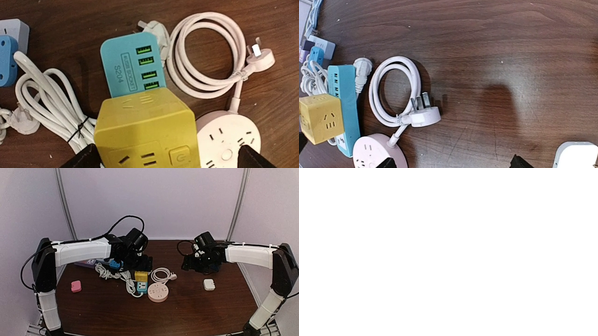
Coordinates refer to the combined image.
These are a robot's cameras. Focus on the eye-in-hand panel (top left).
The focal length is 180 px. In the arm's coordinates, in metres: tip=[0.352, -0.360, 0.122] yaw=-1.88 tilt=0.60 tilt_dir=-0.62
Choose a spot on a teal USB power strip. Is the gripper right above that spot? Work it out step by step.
Teal USB power strip: pixel (133, 66)
Going straight down, the gripper lands at: (167, 154)
Offset right in the picture ≈ -0.020 m
Offset up in the picture ≈ 0.058 m
Picture right, in the arm's axes = (cos(yaw), sin(yaw)) = (cos(-1.88), sin(-1.88)) = (-0.304, -0.953)
Picture up, in the arm's axes = (-sin(yaw), cos(yaw)) = (0.953, -0.304)
Move = offset right * picture right + offset up * picture up = -0.020 * (-0.304, -0.953) + 0.058 * (0.953, -0.304) = (0.061, 0.001) m
Goal = tip + move = (0.352, -0.360) + (0.061, 0.001) = (0.413, -0.359) m
Length of the move = sqrt(0.061^2 + 0.001^2) = 0.061 m
Lined up (within 0.02 m)? 0.061 >= 0.02, so no
